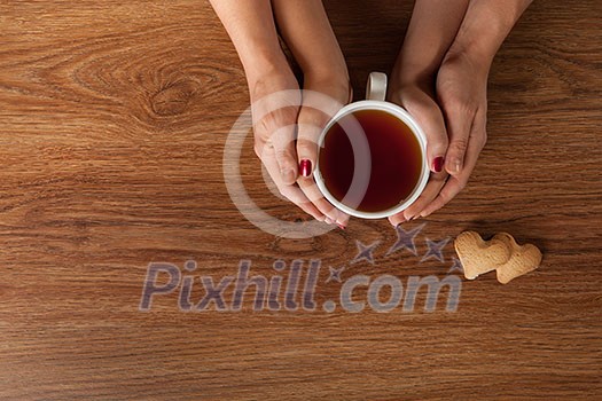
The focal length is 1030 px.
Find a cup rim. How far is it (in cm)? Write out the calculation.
Position in the image: (414, 131)
Edges: (366, 218), (384, 101)
Apparent size = √((384 − 366)² + (218 − 101)²) = 118 px
Actual size ≈ 10.0 cm
Distance = focal length × actual size / apparent size = 1030 × 10.0 / 118 = 87.3 cm
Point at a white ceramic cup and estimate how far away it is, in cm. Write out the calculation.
Position in the image: (364, 150)
Edges: (365, 218), (378, 72)
Apparent size = √((378 − 365)² + (218 − 72)²) = 147 px
Actual size ≈ 12.5 cm
Distance = focal length × actual size / apparent size = 1030 × 12.5 / 147 = 87.6 cm
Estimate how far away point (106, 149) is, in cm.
97.4
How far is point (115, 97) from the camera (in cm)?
97.6
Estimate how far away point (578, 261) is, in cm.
97.0
